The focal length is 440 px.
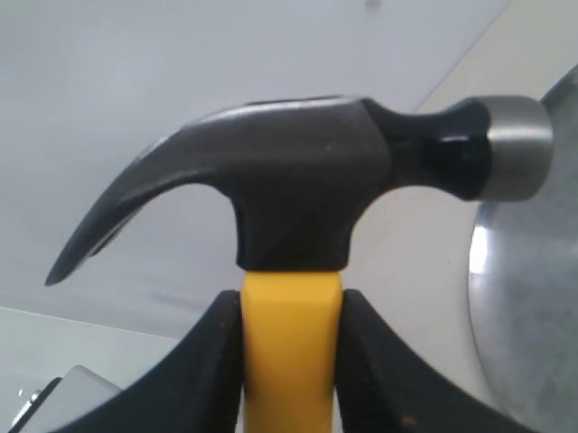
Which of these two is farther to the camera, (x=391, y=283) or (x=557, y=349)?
(x=391, y=283)

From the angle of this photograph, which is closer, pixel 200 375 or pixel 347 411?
pixel 200 375

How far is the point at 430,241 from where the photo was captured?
45.1 cm

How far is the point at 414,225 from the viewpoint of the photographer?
490 mm

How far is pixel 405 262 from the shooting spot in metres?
0.488

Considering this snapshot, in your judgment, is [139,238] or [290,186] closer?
[290,186]

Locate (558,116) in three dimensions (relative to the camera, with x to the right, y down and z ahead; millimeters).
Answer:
(197, -60, 326)

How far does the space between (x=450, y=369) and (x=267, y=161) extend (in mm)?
346

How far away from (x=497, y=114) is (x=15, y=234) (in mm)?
895

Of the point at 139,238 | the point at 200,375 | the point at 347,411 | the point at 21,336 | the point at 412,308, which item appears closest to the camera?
the point at 200,375

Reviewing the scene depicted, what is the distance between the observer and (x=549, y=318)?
0.292m

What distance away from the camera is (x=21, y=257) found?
0.860 meters

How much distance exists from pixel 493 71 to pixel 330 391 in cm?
40.3

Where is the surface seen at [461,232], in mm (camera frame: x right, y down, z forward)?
(157, 30, 403)

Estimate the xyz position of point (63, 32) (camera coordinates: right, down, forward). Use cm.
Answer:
(-25.5, -18.9, 51.1)

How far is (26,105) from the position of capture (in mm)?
589

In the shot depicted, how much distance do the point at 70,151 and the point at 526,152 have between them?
2.198 feet

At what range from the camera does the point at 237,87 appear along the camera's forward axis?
1.749 ft

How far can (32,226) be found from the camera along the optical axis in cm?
78.7

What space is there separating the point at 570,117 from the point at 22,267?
943mm

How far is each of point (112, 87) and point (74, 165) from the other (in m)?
0.172

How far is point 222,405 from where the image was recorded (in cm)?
8.6

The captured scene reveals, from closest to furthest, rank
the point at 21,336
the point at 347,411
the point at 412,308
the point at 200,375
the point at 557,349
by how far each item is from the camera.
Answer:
the point at 200,375 → the point at 347,411 → the point at 557,349 → the point at 412,308 → the point at 21,336
